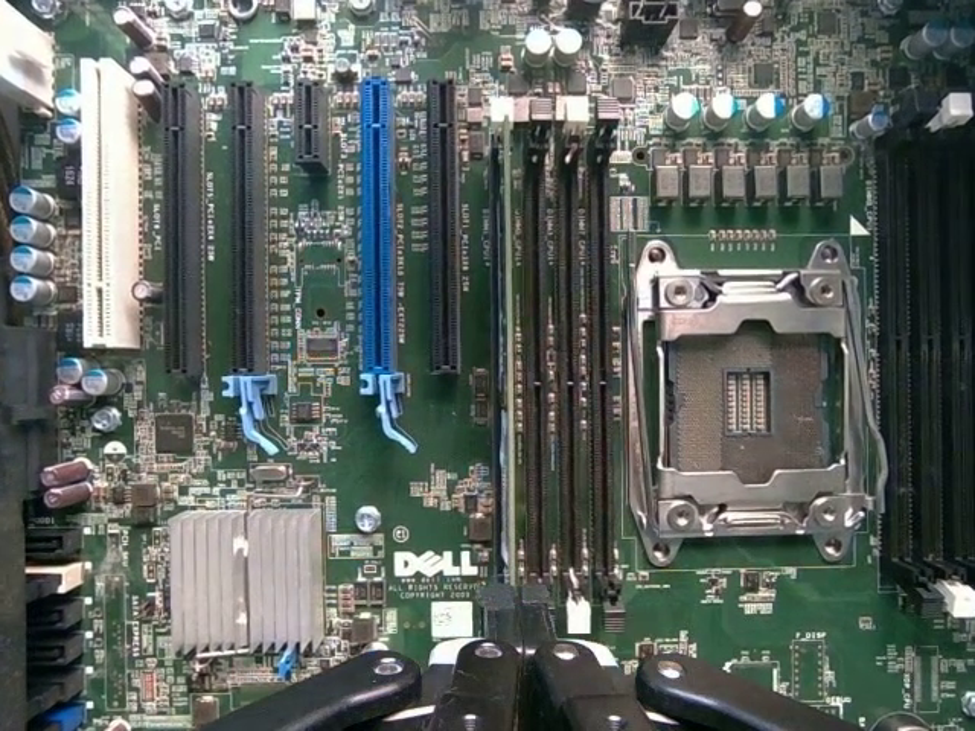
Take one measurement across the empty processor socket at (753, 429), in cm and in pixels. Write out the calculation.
Physical span ≈ 8.4 cm
Opposite edges: (749, 270), (756, 535)
Span in the image = sqrt((756 - 749)^2 + (535 - 270)^2) = 265 px
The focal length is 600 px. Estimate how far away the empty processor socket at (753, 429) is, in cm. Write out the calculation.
Distance from the camera = focal length * physical span / span in the image = 600 * 8.4 / 265 = 19.0 cm
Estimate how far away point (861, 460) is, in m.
0.192
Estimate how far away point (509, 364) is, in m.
0.172
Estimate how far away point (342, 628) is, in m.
0.192
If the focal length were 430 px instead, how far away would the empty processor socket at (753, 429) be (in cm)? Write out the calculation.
Distance from the camera = focal length * physical span / span in the image = 430 * 8.4 / 265 = 13.6 cm
